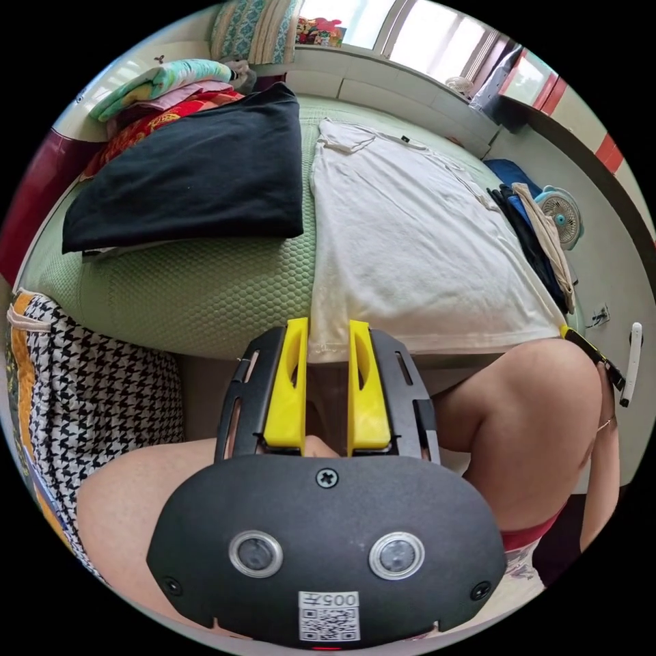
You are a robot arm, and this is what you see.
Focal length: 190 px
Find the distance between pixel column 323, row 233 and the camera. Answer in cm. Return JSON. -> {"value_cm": 22.2}
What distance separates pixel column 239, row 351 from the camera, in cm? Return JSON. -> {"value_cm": 21.8}
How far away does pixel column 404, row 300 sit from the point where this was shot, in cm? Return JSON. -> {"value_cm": 23.0}
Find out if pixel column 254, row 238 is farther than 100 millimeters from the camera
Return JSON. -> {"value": true}
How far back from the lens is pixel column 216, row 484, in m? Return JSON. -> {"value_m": 0.042}
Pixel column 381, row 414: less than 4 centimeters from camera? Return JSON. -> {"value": false}
